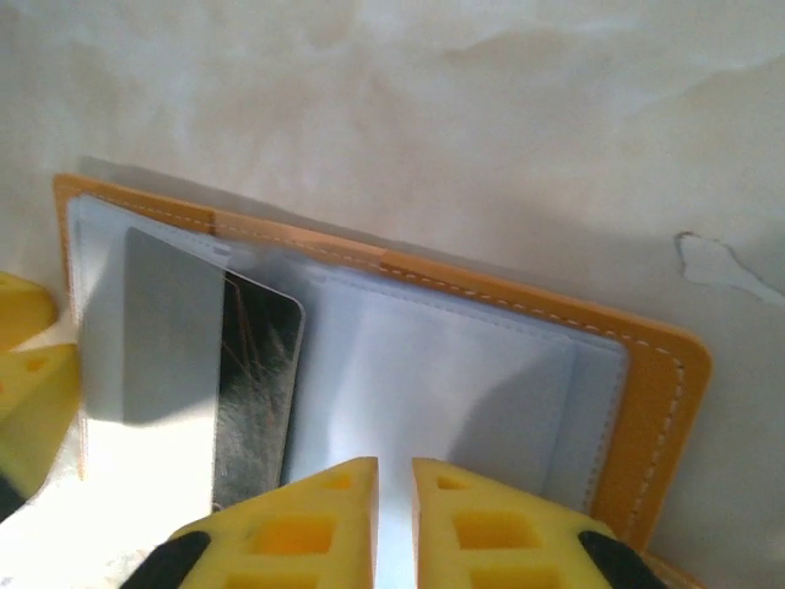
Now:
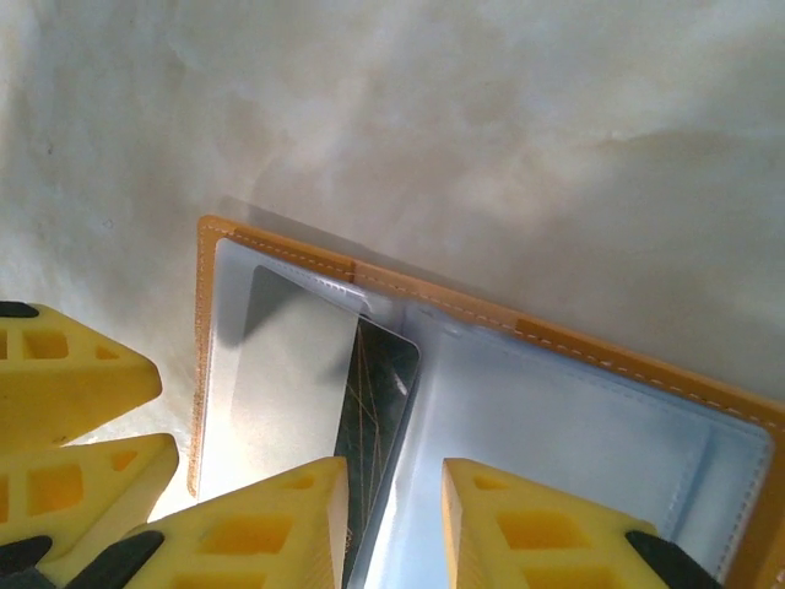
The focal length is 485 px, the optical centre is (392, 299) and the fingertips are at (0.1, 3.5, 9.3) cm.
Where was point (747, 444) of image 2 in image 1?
[605, 360]
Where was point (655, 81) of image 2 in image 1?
out of view
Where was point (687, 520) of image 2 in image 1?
[560, 449]
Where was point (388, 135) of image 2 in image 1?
[235, 70]
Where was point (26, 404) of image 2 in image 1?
out of view
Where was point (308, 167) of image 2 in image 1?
[160, 114]
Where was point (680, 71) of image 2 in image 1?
out of view
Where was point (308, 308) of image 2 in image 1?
[174, 265]
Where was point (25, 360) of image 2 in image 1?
out of view
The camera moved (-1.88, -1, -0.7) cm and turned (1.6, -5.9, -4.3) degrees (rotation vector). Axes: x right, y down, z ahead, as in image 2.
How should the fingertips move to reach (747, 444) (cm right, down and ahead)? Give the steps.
Match in image 1: (605, 360)
Lens distortion: small
With the camera's turn undone = (605, 360) rotated by (-1.6, 5.9, 4.3) degrees = (663, 396)
Parallax in x = 663 - 747 = -84 px
Pixels from centre = 663 - 392 = 271 px
Depth = (focal length * move right - pixels from centre * move ahead) / parallax = (485 * (-1.88) - 271 * (-0.7)) / (-84) = (-911.8 - (-189.7)) / (-84) = -722.1 / (-84) = 8.6 cm
Right of the camera = (x - centre x) * depth / focal length = (747 - 392) * 8.6 / 485 = 6.3 cm
Down from the camera = (y - centre y) * depth / focal length = (444 - 299) * 8.6 / 485 = 2.6 cm
From the fingertips = (right, down, depth) - fingertips = (6.3, 2.6, 8.6) - (0.1, 3.5, 9.3) = (6.2, -0.9, -0.7) cm
If I closed now, would that point be between the fingertips? no
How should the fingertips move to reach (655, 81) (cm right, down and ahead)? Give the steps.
Match in image 1: out of view, so can't triangulate
Estimated depth: about 8.5 cm
Right of the camera = (x - centre x) * depth / focal length = (655 - 392) * 8.5 / 485 = 4.6 cm
Down from the camera = (y - centre y) * depth / focal length = (81 - 299) * 8.5 / 485 = -3.8 cm
From the fingertips = (right, down, depth) - fingertips = (4.6, -3.8, 8.5) - (0.1, 3.5, 9.3) = (4.5, -7.3, -0.8) cm
If I closed now, would that point be between the fingertips? no
